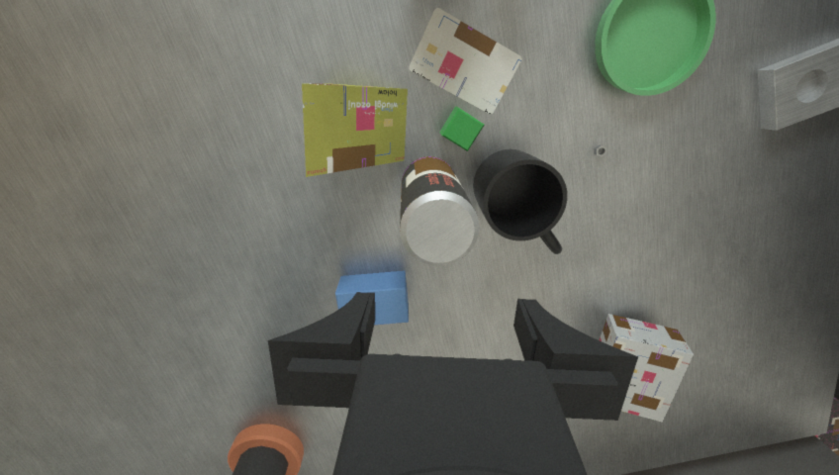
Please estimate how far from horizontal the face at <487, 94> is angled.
0 deg.

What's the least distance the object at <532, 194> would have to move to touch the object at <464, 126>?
0.023 metres.

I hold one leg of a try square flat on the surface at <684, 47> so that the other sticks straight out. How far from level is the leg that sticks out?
90 deg.

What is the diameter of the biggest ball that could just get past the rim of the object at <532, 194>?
0.063 metres.

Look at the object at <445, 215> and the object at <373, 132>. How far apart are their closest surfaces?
0.007 metres.

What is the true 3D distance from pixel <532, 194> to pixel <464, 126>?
0.103 metres.

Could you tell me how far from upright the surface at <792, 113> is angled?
90 deg.

